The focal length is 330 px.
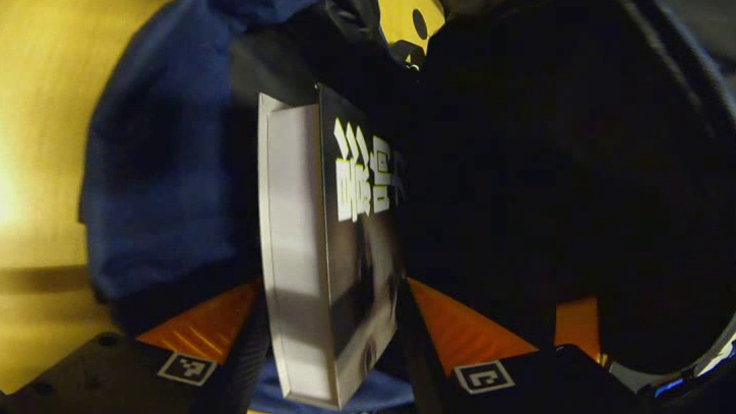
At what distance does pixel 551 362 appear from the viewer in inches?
2.80

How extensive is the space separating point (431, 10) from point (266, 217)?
22.31 inches

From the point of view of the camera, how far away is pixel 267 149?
0.103 m

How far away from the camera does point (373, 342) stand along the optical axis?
135mm

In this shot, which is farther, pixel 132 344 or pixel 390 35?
pixel 390 35

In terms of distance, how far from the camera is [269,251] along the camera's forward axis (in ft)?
0.346

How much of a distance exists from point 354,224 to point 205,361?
7.4cm

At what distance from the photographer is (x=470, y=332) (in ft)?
0.332

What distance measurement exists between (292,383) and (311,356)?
0.069 feet

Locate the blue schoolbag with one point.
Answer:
[173, 145]

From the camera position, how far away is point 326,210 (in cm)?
10.0

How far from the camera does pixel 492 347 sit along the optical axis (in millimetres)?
89

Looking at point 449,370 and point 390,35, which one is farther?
point 390,35

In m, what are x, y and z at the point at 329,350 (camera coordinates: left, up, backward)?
(0.012, -0.056, -0.101)

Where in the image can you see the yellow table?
(29, 34)

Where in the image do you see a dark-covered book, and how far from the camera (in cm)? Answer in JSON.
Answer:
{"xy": [324, 237], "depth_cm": 10.0}

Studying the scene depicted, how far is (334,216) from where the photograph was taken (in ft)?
0.344

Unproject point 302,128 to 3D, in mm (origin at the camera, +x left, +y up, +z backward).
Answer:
(21, 28, -99)

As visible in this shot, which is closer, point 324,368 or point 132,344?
point 132,344

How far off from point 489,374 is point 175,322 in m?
0.098
